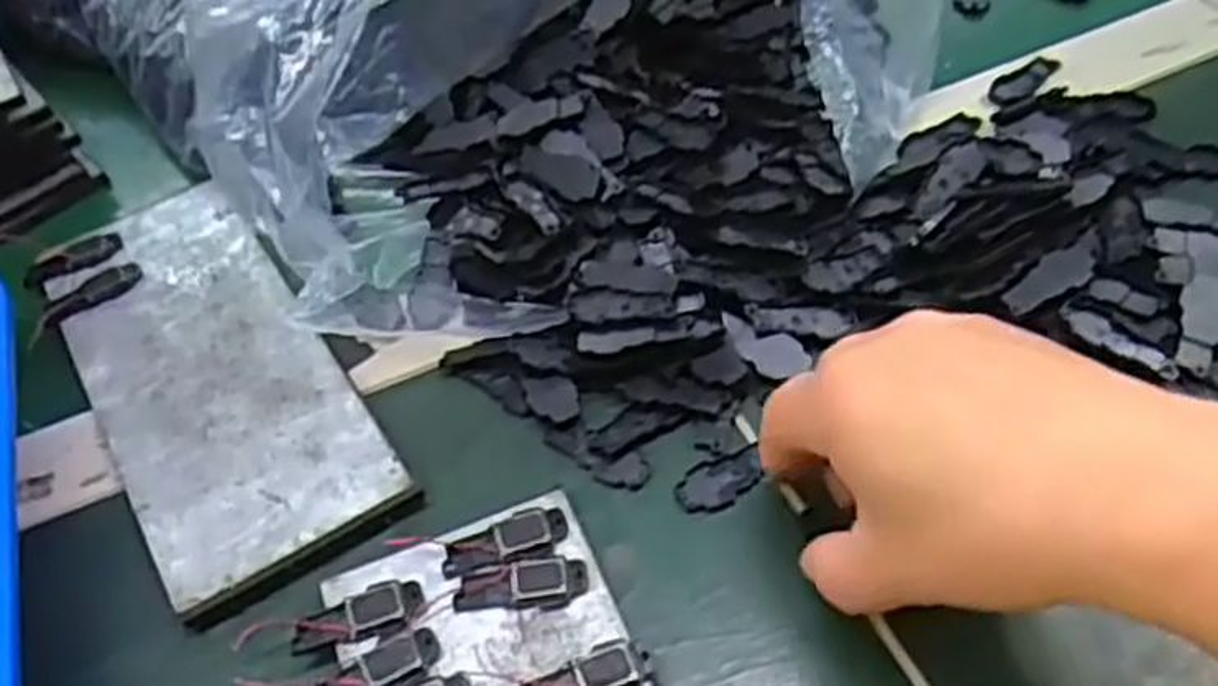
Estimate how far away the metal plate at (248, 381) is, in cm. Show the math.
Opposite edges: (117, 221), (301, 562)
Physical span ~ 13.9 cm
Span in the image = sqrt((301 - 117)**2 + (562 - 221)**2) = 387 px
Focal length ~ 1090 px
Distance from the camera = focal length * physical span / span in the image = 1090 * 13.9 / 387 = 39.1 cm
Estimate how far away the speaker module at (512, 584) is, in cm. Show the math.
Opposite edges: (458, 588), (588, 586)
Physical span ~ 3.9 cm
Span in the image = sqrt((588 - 458)**2 + (588 - 586)**2) = 130 px
Distance from the camera = focal length * physical span / span in the image = 1090 * 3.9 / 130 = 32.7 cm
